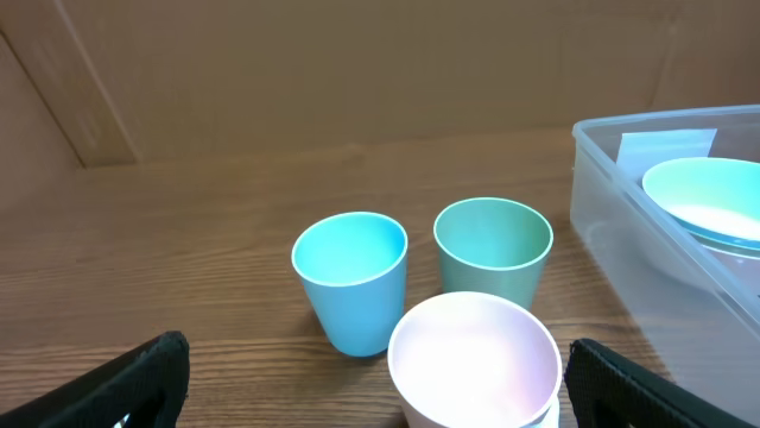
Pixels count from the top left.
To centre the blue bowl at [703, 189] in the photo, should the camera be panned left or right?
Right.
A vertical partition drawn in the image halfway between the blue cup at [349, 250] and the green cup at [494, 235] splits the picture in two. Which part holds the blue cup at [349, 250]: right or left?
Left.
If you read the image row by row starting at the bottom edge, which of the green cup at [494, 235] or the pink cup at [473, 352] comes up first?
The pink cup.
